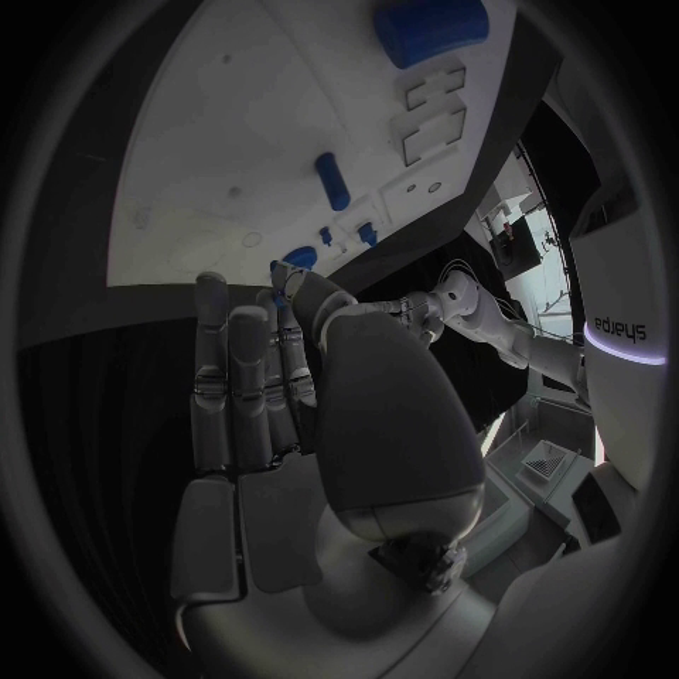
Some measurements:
Point (477, 197) has a depth from the camera of 33 centimeters.
Point (492, 401) is at a depth of 123 centimeters.
Point (245, 268) appears at a camera distance of 23 centimeters.
Point (186, 253) is at a depth of 15 centimeters.
In camera coordinates, point (187, 290) has a depth of 20 centimeters.
